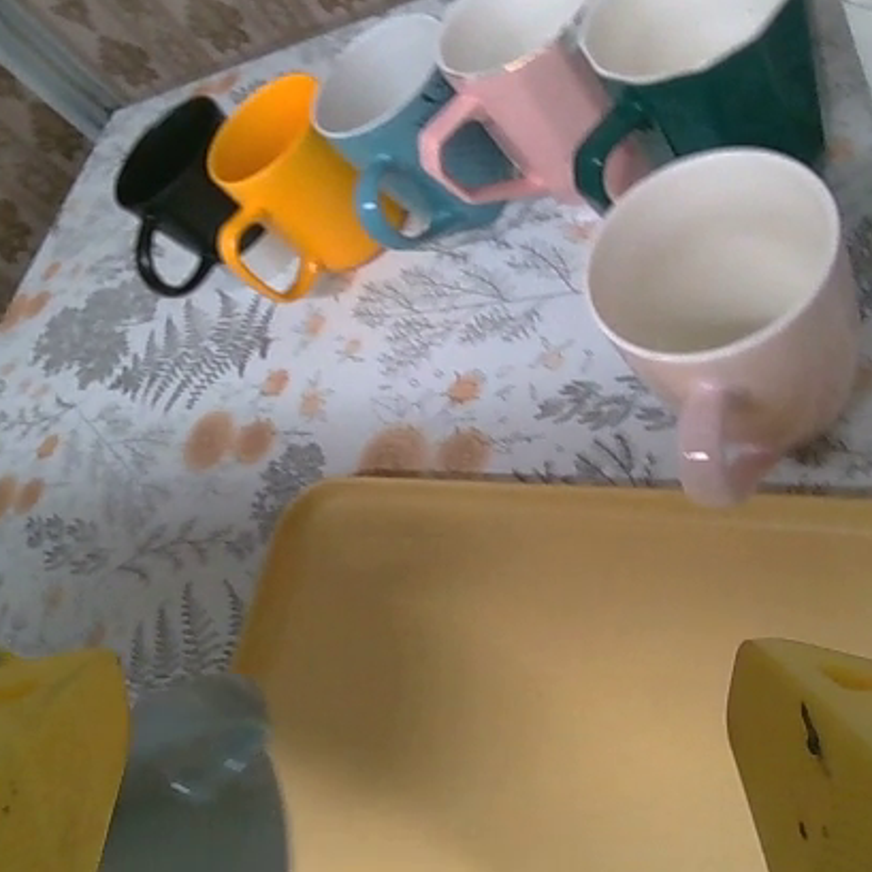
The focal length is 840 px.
How long is the pale pink mug located at [721, 291] in reality in cm?
Answer:
10.8 cm
With the gripper opened to 9.8 cm, will the pale pink mug located at [721, 291] fit between the fingers?
Answer:
yes
depth from camera for the orange mug located at [286, 175]
Give it in cm.
Answer:
44.9 cm
